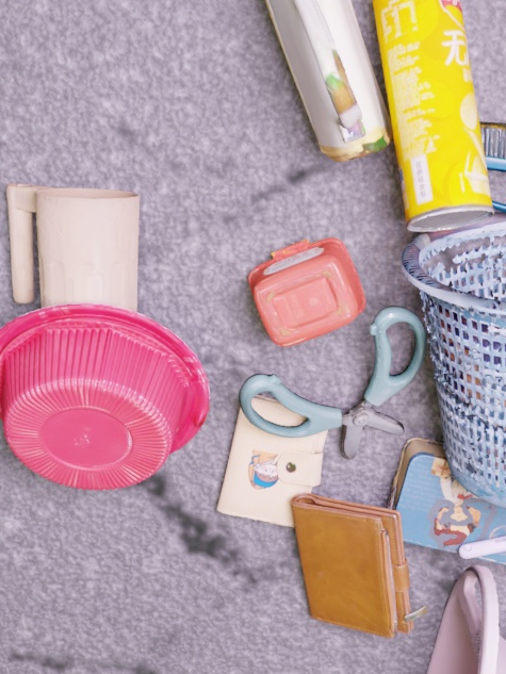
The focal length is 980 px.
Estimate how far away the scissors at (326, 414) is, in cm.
83.6
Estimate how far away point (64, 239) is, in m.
0.779
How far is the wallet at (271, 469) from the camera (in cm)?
89.2
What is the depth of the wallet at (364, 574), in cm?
88.1
